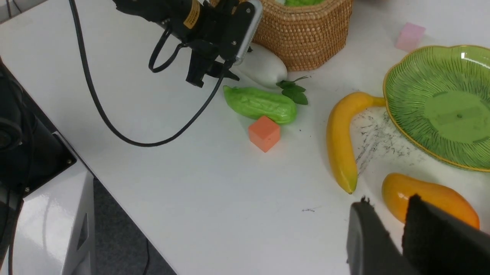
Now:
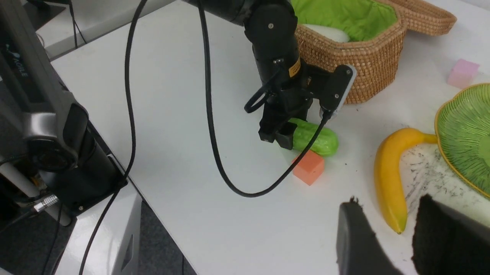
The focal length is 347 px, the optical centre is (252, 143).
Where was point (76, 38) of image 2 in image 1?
[10, 6]
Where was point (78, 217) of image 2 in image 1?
[24, 198]
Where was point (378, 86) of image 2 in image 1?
[330, 51]
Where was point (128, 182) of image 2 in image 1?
[77, 160]
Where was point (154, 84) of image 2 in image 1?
[100, 55]
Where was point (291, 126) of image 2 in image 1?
moved
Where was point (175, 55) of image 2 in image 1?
[121, 23]
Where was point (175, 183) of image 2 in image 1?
[127, 158]
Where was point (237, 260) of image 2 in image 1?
[195, 230]
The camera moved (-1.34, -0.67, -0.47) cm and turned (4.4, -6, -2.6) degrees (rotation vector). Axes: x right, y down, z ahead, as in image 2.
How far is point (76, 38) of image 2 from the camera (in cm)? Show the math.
Match in image 1: (10, 6)
Lens distortion: small
Without the rotation = (10, 6) rotated by (-4.4, 6, 2.6) degrees = (71, 34)
Parallax in x = 71 - 76 = -5 px, too small to triangulate
Depth by eye ~ 91.8 cm
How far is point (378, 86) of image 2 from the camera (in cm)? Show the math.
Match in image 1: (330, 51)
Lens distortion: small
Without the rotation = (330, 51) rotated by (-4.4, 6, 2.6) degrees = (371, 81)
Parallax in x = 371 - 378 = -7 px, too small to triangulate
Depth by eye ~ 62.2 cm
